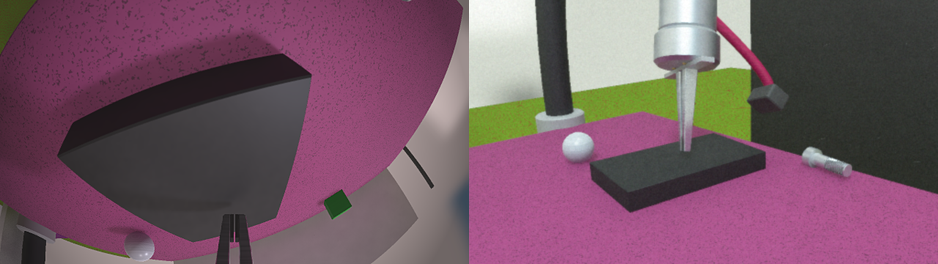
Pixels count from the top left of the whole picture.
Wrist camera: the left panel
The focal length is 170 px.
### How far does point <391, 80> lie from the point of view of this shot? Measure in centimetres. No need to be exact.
about 11 cm

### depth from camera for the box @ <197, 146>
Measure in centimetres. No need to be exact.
about 7 cm

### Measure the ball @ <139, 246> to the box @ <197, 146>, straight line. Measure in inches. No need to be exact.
about 8 in

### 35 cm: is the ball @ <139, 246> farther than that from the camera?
nope

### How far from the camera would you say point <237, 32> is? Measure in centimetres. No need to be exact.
about 6 cm

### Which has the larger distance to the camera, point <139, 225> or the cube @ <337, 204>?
the cube @ <337, 204>

